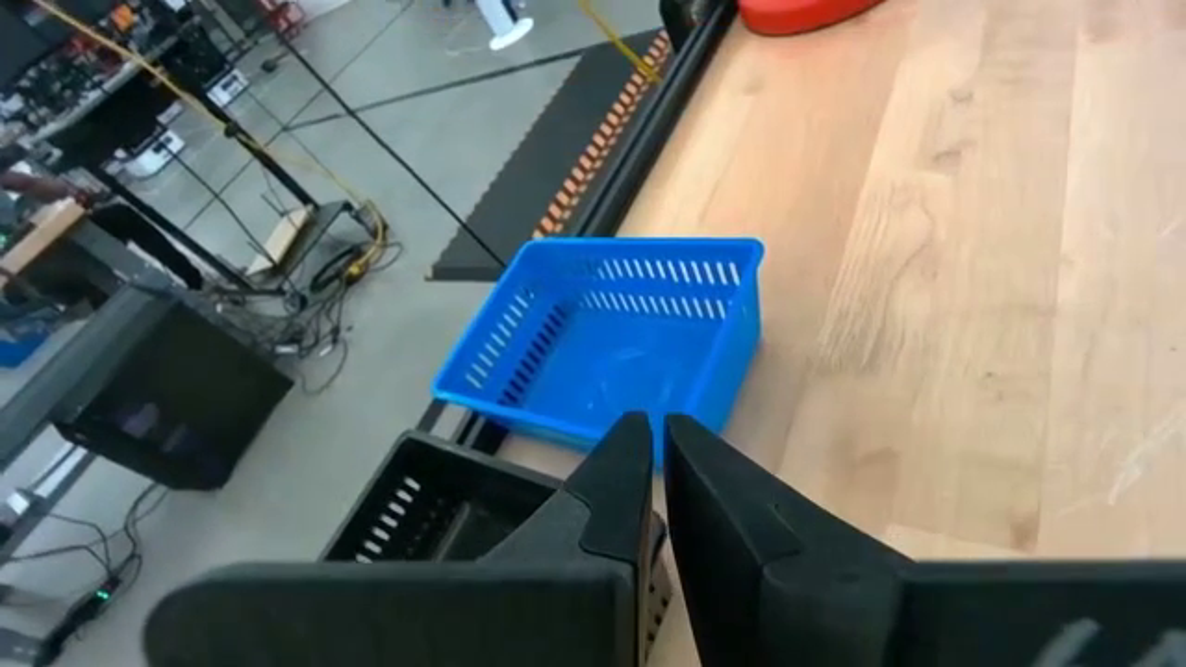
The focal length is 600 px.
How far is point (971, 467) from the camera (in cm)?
22.7
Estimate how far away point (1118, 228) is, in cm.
25.9
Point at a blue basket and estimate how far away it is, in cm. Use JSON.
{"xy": [612, 343], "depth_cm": 34.6}
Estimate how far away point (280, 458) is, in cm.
188.6
